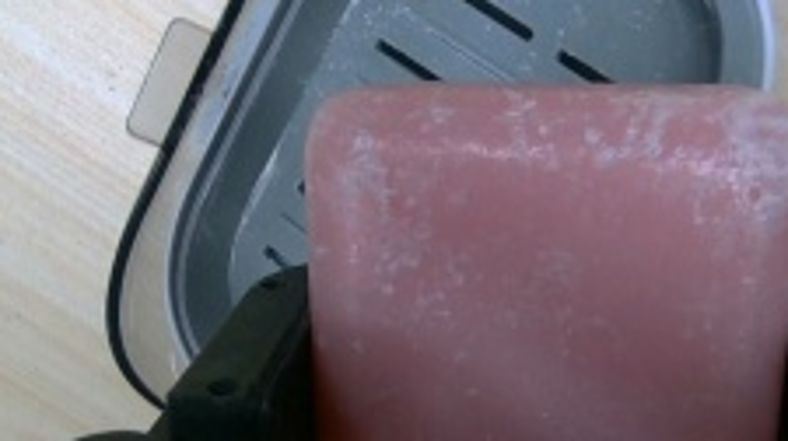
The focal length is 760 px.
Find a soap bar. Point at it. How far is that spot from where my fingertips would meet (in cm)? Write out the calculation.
Where the fingertips would meet: pixel (531, 316), depth ≈ 11.2 cm
Soap bar: pixel (551, 225), depth ≈ 6.8 cm
Forward = object depth − fingertip depth = 6.8 − 11.2 = -4.4 cm
Right of the fingertips ≈ -0.2 cm
Down from the fingertips ≈ -1.1 cm
Distance = √(forward² + right² + down²) = √((-4.4)² + (-0.2)² + (-1.1)²) = 4.5 cm
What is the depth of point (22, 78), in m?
0.183
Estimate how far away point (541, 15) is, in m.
0.136
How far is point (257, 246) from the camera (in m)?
0.162
